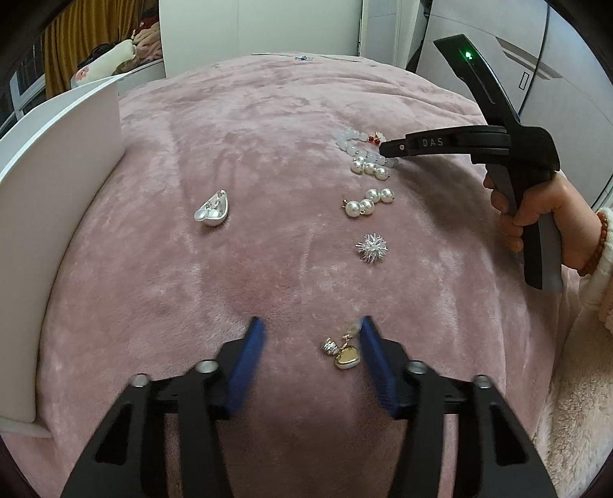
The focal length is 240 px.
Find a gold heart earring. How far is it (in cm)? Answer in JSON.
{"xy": [347, 358], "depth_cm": 10.8}
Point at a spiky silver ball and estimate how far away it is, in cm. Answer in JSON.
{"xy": [371, 248], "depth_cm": 14.7}
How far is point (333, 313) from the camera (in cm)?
12.2
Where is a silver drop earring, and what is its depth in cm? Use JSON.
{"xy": [213, 210], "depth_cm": 14.3}
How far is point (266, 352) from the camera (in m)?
0.107
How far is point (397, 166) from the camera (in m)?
0.206
